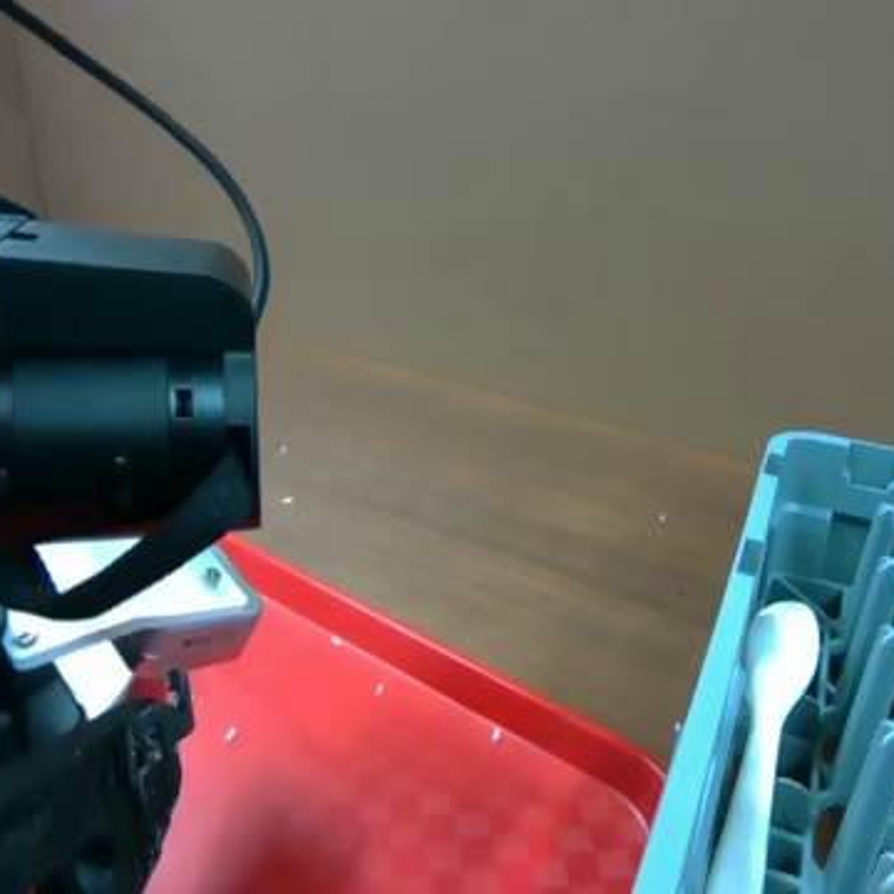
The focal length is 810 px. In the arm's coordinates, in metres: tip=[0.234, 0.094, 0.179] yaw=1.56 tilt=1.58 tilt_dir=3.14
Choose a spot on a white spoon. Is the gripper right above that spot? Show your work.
White spoon: at (768, 684)
Going straight down, the gripper lands: below the picture
Gap right in the picture ≈ 0.090 m
Gap up in the picture ≈ 0.172 m
Picture right, in the arm's axes = (cos(yaw), sin(yaw)) = (cos(1.56), sin(1.56)) = (0.011, 1.000)
Picture up, in the arm's axes = (-sin(yaw), cos(yaw)) = (-1.000, 0.011)
Move = gap right × picture right + gap up × picture up = 0.090 × (0.011, 1.000) + 0.172 × (-1.000, 0.011) = (-0.171, 0.092) m
Goal = tip + move = (0.234, 0.094) + (-0.171, 0.092) = (0.063, 0.186) m
Length of the move = √((-0.171)² + 0.092²) = 0.194 m
Lined up (within 0.02 m)? 0.194 ≥ 0.02, so no
